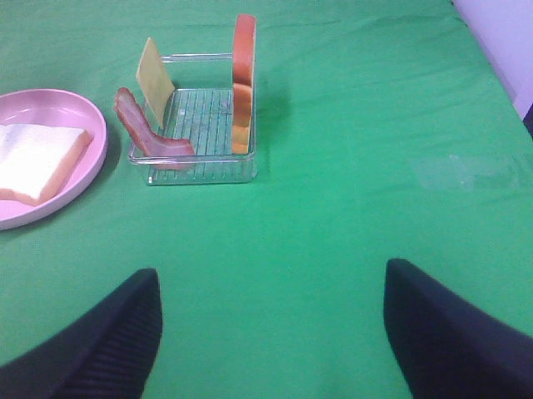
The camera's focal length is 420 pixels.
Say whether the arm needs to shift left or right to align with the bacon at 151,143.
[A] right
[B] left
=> B
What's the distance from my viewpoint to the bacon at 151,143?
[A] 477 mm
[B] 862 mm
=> A
